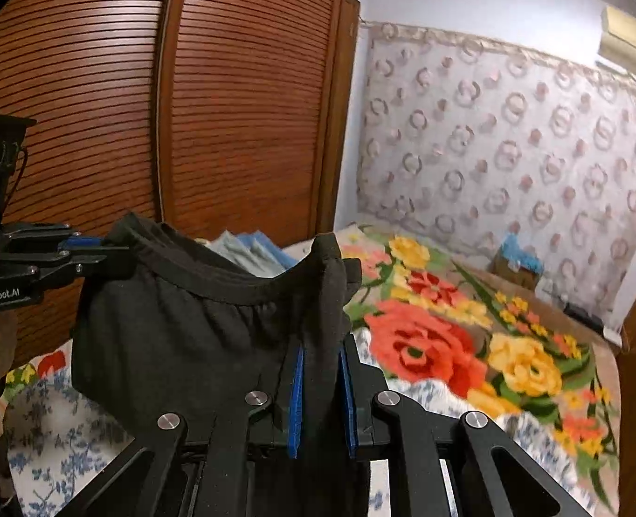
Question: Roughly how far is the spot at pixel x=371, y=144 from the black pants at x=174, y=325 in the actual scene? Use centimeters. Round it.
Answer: Around 216 cm

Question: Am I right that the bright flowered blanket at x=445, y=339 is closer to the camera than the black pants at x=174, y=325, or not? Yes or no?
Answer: No

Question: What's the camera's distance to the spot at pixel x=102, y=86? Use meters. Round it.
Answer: Around 0.49 m

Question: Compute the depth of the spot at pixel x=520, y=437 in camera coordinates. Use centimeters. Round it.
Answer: Around 47 cm

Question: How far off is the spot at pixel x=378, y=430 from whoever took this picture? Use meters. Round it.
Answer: Around 0.07 m

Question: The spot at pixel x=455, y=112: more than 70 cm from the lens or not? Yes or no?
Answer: Yes

